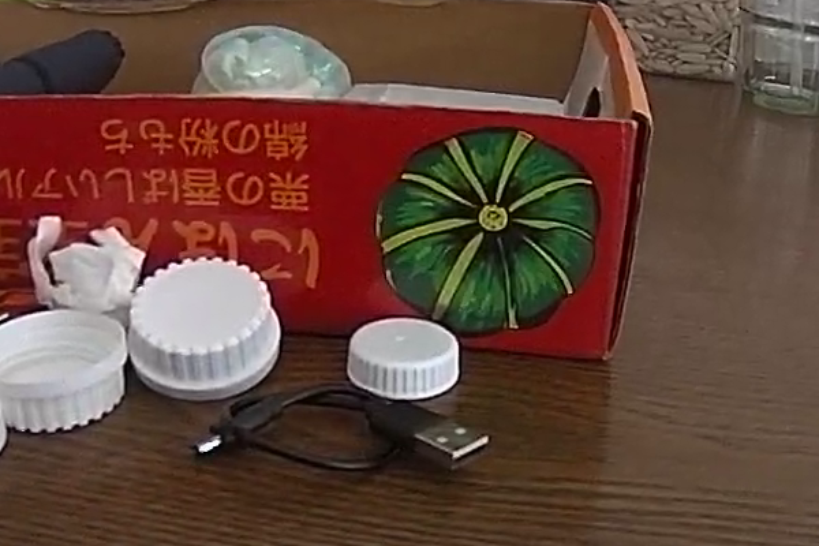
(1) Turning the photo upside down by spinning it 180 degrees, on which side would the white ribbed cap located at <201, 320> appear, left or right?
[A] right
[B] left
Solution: [A] right
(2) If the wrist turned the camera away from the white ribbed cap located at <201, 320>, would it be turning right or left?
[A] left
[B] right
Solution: [B] right
